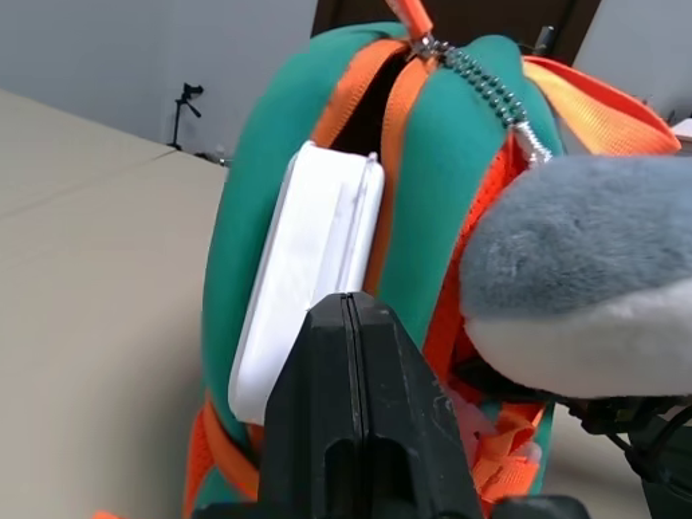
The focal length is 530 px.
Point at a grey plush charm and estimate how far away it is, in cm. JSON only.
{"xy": [600, 270], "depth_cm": 13.3}
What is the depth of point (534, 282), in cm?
14.2
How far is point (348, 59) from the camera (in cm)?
18.3
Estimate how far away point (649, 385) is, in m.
0.14
